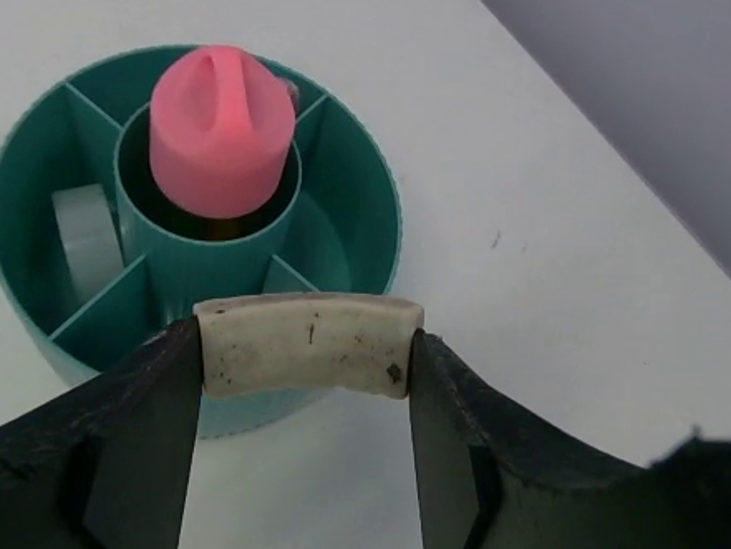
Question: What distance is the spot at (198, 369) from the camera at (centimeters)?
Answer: Approximately 13.7 centimeters

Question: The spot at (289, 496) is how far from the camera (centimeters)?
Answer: Approximately 28.7 centimeters

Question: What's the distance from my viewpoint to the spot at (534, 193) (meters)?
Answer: Approximately 0.402 meters

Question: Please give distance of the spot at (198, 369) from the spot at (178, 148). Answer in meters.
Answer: Approximately 0.069 meters

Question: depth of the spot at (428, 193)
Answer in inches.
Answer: Approximately 15.0 inches

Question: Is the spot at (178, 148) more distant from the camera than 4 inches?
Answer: Yes

